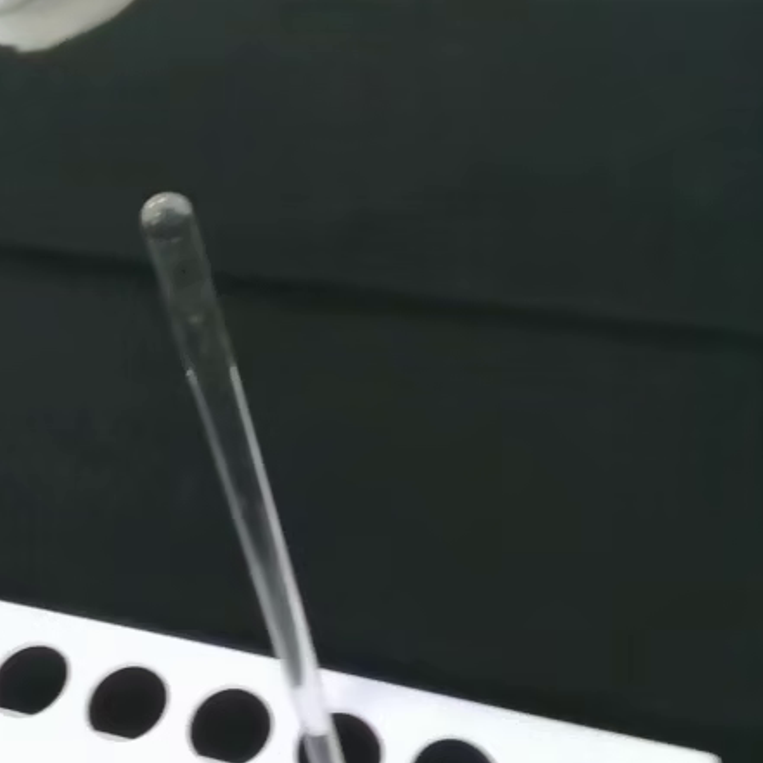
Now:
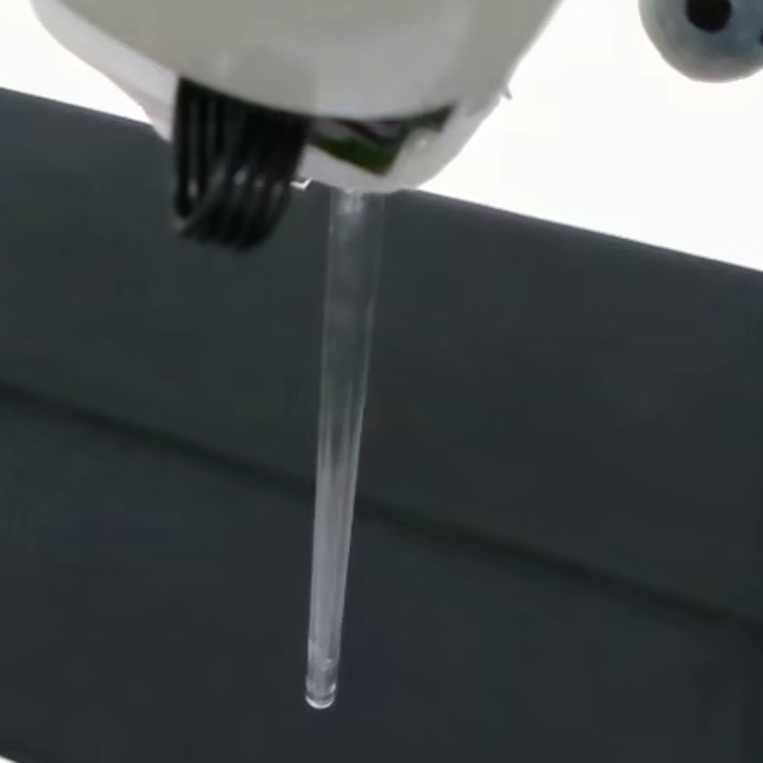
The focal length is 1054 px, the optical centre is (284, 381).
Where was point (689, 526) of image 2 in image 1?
[679, 257]
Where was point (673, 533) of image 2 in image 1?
[663, 267]
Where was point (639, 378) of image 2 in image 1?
[616, 114]
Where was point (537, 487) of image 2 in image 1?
[510, 247]
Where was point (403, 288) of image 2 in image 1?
[351, 69]
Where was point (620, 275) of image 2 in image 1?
[588, 11]
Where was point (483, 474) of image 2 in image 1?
[451, 245]
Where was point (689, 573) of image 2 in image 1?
[682, 305]
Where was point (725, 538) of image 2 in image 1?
[721, 262]
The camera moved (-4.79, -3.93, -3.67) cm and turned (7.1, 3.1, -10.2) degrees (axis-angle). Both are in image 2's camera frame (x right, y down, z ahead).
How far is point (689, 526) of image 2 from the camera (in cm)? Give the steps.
Same point in image 1: (679, 257)
Lens distortion: small
Corrected for the turn = (679, 257) rotated by (-7.1, -3.1, 10.2) degrees = (618, 454)
Shift in y = 454 - 526 = -72 px
Pixels from centre = 454 - 381 = 73 px
Depth = (focal length * move down - pixels from centre * move ahead) / shift = (1054 * (-3.93) - 73 * (-3.67)) / (-72) = (-4142.22 - (-267.91)) / (-72) = -3874.31 / (-72) = 53.8 cm
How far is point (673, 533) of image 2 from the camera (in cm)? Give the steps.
Same point in image 1: (663, 267)
Lens distortion: small
Corrected for the turn = (663, 267) rotated by (-7.1, -3.1, 10.2) degrees = (602, 461)
Shift in y = 461 - 533 = -72 px
Pixels from centre = 461 - 381 = 80 px
Depth = (focal length * move down - pixels from centre * move ahead) / shift = (1054 * (-3.93) - 80 * (-3.67)) / (-72) = (-4142.22 - (-293.6)) / (-72) = -3848.62 / (-72) = 53.5 cm
